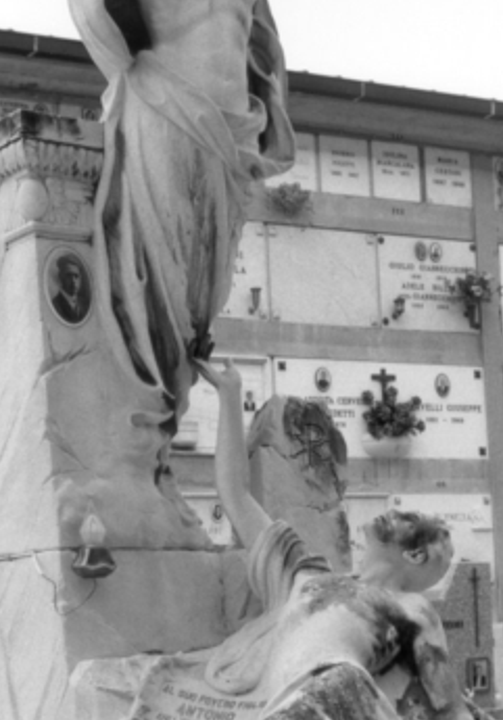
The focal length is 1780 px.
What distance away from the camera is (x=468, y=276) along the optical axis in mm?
16470

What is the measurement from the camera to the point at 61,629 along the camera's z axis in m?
5.90

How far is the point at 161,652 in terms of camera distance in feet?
20.0

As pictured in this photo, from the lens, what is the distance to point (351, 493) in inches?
606

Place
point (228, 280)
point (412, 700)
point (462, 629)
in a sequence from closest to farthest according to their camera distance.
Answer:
point (412, 700) → point (228, 280) → point (462, 629)

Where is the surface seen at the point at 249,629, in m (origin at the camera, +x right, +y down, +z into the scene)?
(-0.01, 0.91, 6.04)

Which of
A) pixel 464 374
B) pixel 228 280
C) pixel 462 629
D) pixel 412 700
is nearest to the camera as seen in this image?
pixel 412 700

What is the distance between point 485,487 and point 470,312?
1631mm

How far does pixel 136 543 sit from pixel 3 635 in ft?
1.82

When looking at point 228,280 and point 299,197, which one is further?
point 299,197

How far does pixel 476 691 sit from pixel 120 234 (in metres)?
8.42

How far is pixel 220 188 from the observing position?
6.60 meters

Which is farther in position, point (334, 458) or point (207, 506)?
point (207, 506)

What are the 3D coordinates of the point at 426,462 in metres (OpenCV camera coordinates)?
(1.57, 0.92, 15.89)

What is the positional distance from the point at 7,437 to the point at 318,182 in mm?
10011

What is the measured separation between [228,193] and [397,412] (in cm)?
914

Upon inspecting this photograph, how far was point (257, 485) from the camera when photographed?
263 inches

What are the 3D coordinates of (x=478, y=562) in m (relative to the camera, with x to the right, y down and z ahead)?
(1.96, 1.74, 15.26)

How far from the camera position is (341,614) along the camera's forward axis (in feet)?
18.1

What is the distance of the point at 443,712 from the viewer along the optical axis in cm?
555

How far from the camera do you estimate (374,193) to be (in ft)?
53.3

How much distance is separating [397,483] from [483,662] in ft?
7.48

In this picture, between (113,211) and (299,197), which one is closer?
(113,211)
